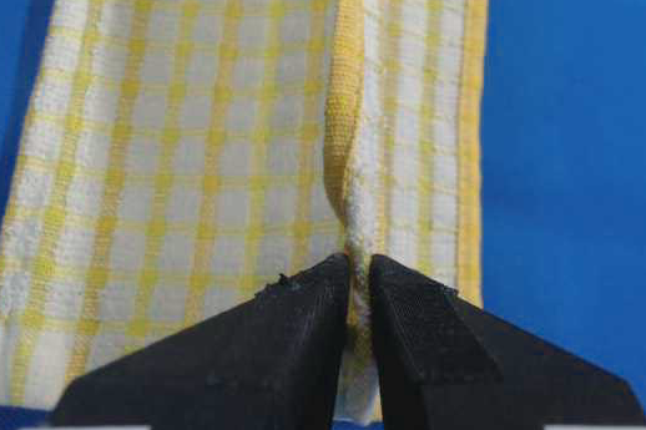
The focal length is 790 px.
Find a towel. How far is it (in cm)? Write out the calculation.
Pixel: (215, 143)
Opposite edges: (13, 180), (480, 192)
Span in pixels = √((480 - 13)² + (192 - 180)²) = 467 px
Actual span ≈ 13.5 cm
Distance = focal length · actual span / span in pixels = 790 · 13.5 / 467 = 22.8 cm
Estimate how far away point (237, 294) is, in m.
0.214
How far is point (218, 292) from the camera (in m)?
0.214
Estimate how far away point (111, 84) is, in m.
0.230
